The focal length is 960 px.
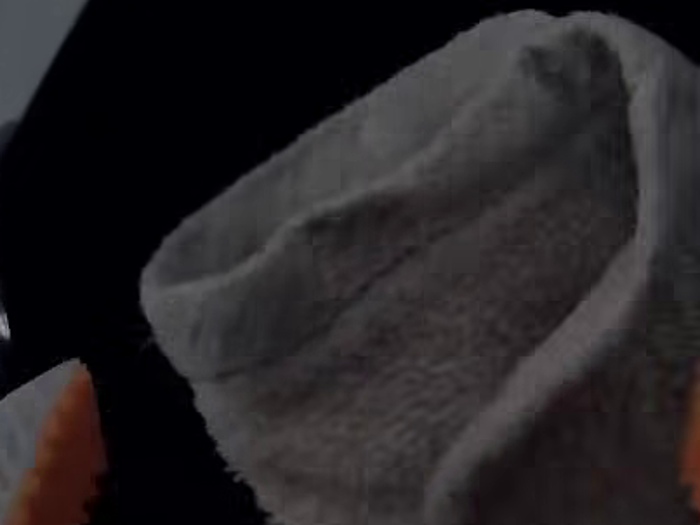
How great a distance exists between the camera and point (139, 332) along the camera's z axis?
0.320 m

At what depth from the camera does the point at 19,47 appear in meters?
0.547

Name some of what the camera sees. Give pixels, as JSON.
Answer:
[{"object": "towel", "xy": [508, 306]}]

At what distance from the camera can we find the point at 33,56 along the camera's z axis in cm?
52.3

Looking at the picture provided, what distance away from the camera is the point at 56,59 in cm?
42.0

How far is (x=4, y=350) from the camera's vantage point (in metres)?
0.312
